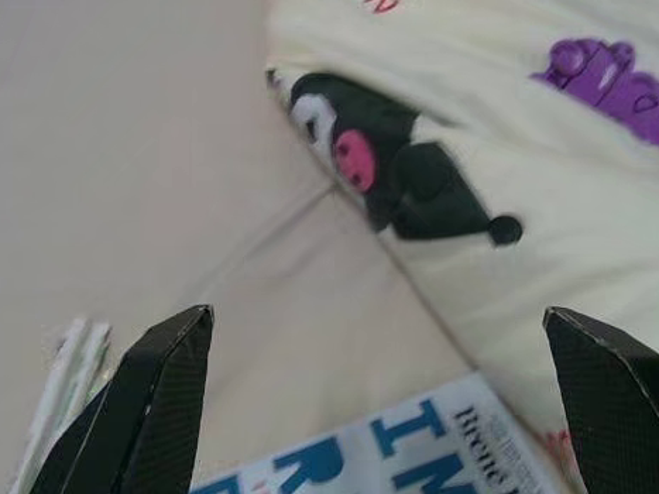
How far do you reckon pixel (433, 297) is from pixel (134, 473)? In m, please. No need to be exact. About 0.30 m apart.
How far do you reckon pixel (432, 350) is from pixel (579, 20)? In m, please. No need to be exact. About 0.27 m apart.
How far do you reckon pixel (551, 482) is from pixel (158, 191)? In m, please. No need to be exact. About 0.36 m apart.
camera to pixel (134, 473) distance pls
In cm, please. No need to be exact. About 7 cm.
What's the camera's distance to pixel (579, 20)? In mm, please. Around 423 mm.
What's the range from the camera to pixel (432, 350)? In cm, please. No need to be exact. Roughly 37 cm.
